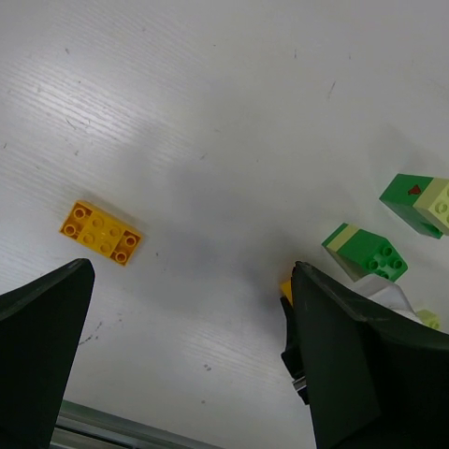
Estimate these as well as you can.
- Would you mind estimating how wide the long orange brick at (100, 234) is? Answer in a sentence.
- The width across the long orange brick at (100, 234) works out to 34 millimetres.
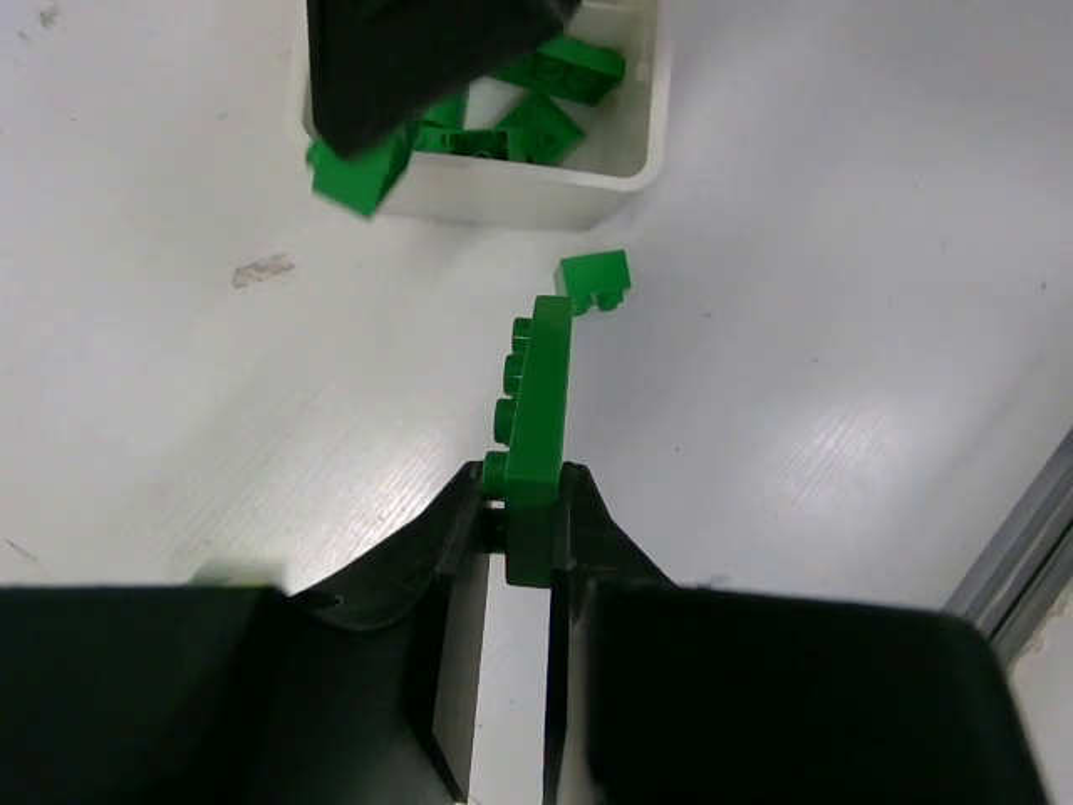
- Would you mind estimating how wide the small dark green lego at (596, 277) is? Answer in a sentence.
- The width across the small dark green lego at (596, 277) works out to 34 millimetres.
